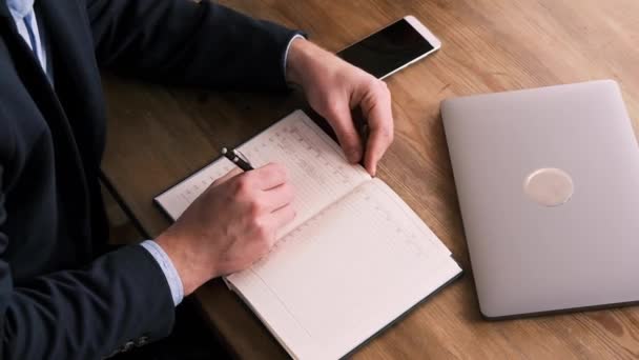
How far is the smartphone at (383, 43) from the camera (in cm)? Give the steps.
Edge pixels: (337, 55), (440, 43)
Actual size across the line of sight ≈ 14.1 cm
Apparent size = sqrt((440 - 337)^2 + (55 - 43)^2) = 104 px
Focal length ≈ 1400 px
Distance = focal length * actual size / apparent size = 1400 * 14.1 / 104 = 189.8 cm
